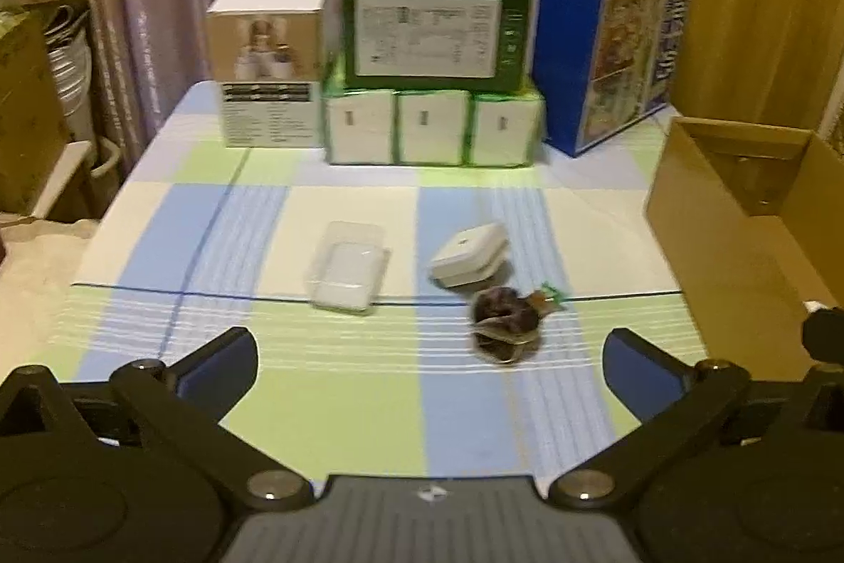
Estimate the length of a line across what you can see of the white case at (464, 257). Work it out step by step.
True size ~ 7.4 cm
Endpoints: (429, 269), (509, 244)
Size in the image = sqrt((509 - 429)**2 + (269 - 244)**2) = 84 px
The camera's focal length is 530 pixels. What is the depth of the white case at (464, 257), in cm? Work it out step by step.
Distance from the camera = focal length * true size / size in the image = 530 * 7.4 / 84 = 46.7 cm
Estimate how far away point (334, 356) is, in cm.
41.5
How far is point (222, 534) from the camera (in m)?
0.049
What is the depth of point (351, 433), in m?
0.358
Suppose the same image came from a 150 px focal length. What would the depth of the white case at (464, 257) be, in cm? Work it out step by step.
Distance from the camera = focal length * true size / size in the image = 150 * 7.4 / 84 = 13.2 cm
